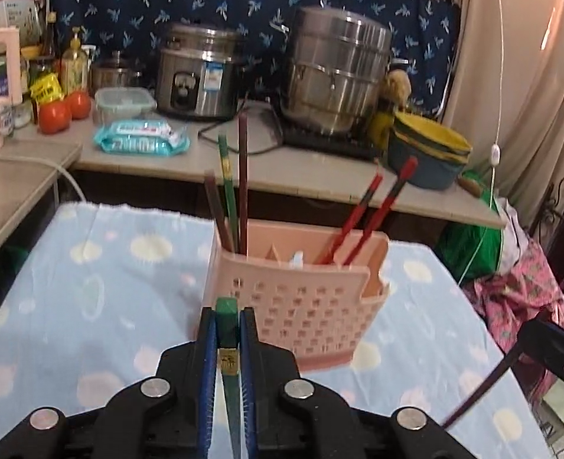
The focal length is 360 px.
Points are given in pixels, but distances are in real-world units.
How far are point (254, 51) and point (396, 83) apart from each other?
478 millimetres

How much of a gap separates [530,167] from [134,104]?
55.88 inches

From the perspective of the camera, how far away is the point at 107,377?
0.989 ft

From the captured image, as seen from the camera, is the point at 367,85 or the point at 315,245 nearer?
the point at 315,245

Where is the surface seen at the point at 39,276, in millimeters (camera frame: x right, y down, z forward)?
(-298, 61, 374)

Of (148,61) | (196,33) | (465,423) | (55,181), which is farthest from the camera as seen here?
(148,61)

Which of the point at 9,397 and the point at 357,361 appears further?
the point at 357,361

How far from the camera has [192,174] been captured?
0.680 metres

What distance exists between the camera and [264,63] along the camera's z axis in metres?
1.141

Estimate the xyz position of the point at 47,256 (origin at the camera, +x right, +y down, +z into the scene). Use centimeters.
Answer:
(-30.8, 3.8, 40.7)

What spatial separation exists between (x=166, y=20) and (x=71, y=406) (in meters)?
1.142

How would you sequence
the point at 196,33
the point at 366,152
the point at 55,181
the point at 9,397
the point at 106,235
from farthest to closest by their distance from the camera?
the point at 366,152 > the point at 196,33 > the point at 55,181 > the point at 106,235 > the point at 9,397

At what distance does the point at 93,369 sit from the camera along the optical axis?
0.301 m

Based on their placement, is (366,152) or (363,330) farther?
(366,152)

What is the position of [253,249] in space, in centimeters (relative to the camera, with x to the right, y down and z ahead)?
(-2.7, 1.9, 35.2)

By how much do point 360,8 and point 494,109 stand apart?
594 mm

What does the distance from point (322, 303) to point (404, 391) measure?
17.3 cm

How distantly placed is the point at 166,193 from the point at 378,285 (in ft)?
1.876

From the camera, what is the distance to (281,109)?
0.965 metres

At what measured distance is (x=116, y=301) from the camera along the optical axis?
384 millimetres

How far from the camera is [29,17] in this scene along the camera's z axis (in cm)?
80.9

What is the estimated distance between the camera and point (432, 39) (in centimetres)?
106.3

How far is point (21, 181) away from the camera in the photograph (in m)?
0.470
